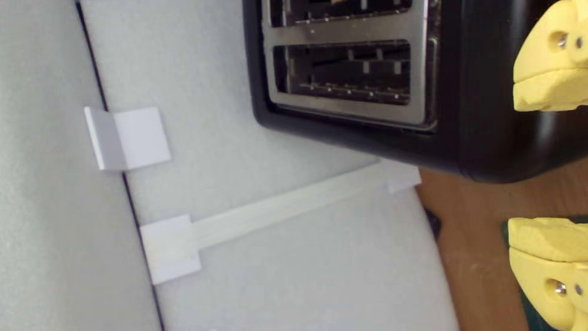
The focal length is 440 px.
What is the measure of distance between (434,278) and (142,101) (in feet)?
1.71

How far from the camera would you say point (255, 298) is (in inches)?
22.78

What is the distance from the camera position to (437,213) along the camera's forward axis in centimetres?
72.8

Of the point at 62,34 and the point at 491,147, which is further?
the point at 62,34

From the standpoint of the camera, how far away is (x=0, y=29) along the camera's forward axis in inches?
16.31

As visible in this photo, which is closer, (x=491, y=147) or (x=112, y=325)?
(x=491, y=147)

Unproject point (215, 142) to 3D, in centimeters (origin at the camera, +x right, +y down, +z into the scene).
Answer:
(-10.7, -3.1, 60.3)

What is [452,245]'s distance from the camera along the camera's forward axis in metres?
0.72

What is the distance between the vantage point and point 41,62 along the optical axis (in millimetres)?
453

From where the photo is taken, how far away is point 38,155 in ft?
1.34

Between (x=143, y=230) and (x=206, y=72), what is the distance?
232 millimetres

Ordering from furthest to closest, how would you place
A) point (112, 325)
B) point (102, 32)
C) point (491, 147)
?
point (102, 32) → point (112, 325) → point (491, 147)

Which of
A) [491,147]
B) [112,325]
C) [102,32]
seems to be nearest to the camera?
[491,147]

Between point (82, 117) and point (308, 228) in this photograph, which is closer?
point (82, 117)

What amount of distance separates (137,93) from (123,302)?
26.1 centimetres

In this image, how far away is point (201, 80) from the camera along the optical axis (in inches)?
24.10

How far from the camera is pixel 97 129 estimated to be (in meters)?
0.50

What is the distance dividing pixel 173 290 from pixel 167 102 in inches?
9.43

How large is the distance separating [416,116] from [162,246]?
1.108 ft

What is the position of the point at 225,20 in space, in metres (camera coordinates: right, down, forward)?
(-0.099, -0.209, 0.644)

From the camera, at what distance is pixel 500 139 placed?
1.072ft

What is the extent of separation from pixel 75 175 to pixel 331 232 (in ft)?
1.17

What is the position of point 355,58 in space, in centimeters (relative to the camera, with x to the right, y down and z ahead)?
(7.4, -13.0, 55.0)
